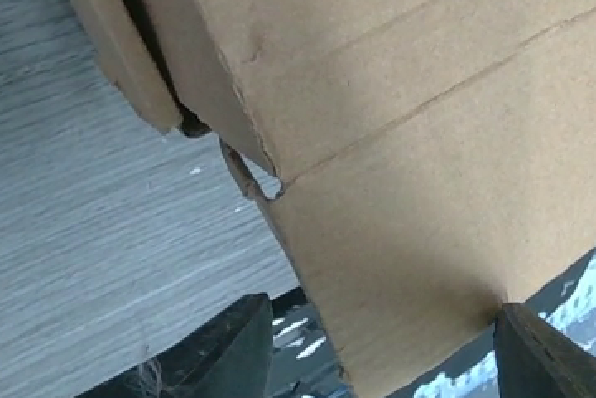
### Should the hand be moved left or right to match up with the cardboard @ 479,37?
Options: right | left
right

### Tell me the distance between the camera and the cardboard @ 479,37.
Options: 121 mm | 240 mm
121 mm

